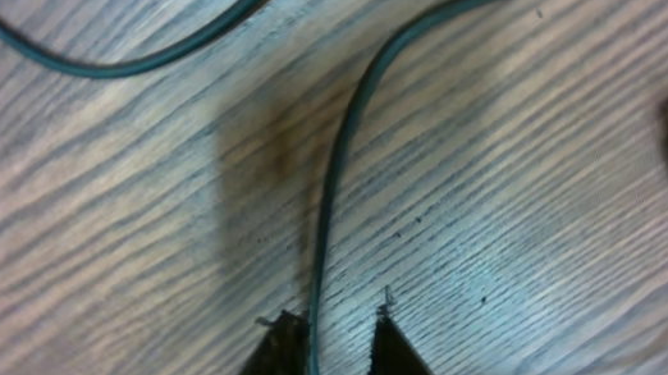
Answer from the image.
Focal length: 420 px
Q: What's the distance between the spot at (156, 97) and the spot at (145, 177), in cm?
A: about 2.4 centimetres
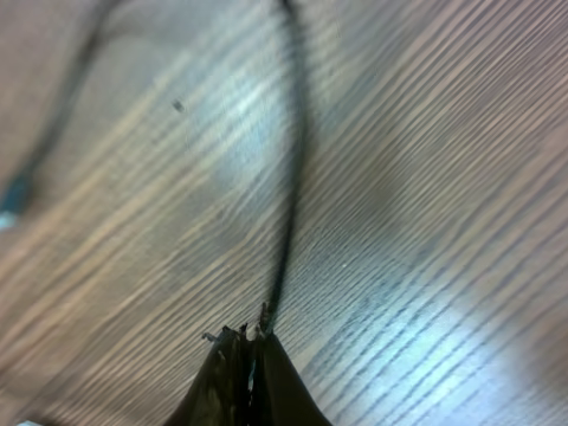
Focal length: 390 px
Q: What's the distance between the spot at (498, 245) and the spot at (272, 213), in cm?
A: about 12.2 centimetres
